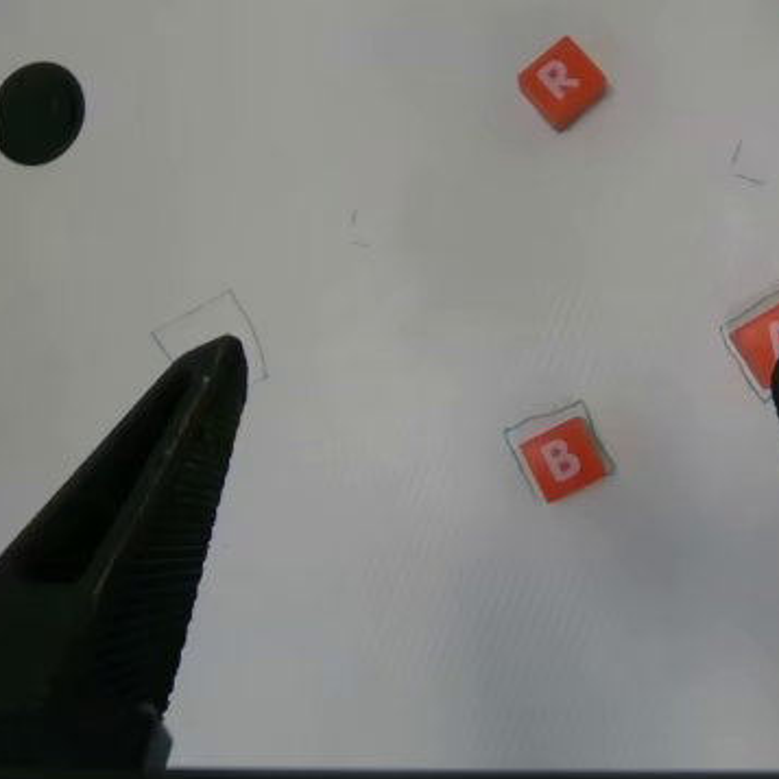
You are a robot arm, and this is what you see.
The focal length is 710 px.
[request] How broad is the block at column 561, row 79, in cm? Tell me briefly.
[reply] Around 3.2 cm, I'd say.
